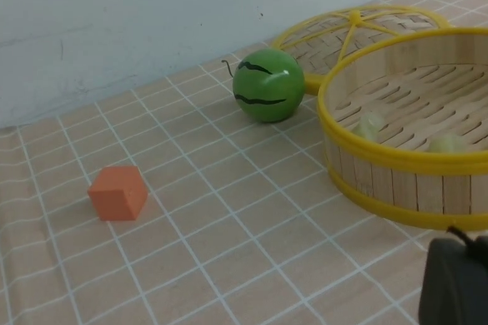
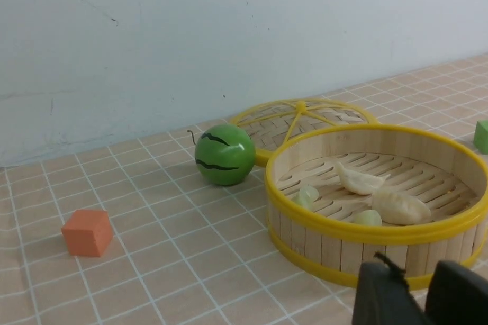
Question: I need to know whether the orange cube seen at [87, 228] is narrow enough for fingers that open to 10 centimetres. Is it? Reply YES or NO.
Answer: YES.

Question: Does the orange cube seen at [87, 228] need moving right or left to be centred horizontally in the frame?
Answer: Right.

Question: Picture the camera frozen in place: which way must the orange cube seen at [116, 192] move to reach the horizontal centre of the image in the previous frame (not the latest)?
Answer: Right.

